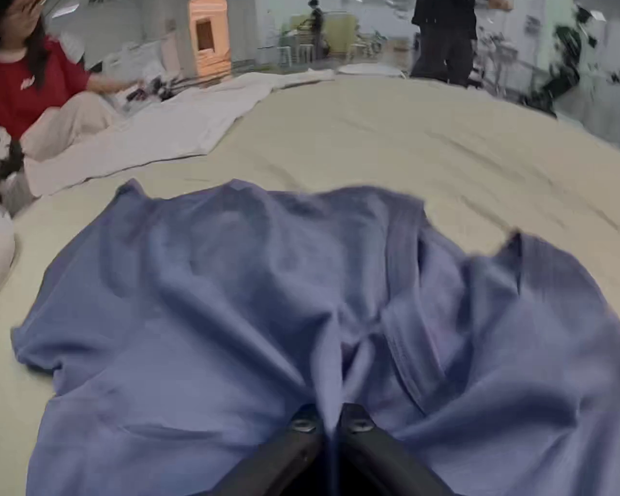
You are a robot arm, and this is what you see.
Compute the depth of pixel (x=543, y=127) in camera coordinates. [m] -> The camera is 0.454 metres from pixel (x=543, y=127).
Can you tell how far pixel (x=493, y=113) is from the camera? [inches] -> Its depth is about 18.1 inches.
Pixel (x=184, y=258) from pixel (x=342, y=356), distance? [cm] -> ~11.2 centimetres
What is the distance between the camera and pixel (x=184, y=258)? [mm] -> Roughly 160 millimetres from the viewpoint.
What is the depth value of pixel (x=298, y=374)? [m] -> About 0.108 metres.
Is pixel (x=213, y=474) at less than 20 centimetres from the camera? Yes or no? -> Yes.
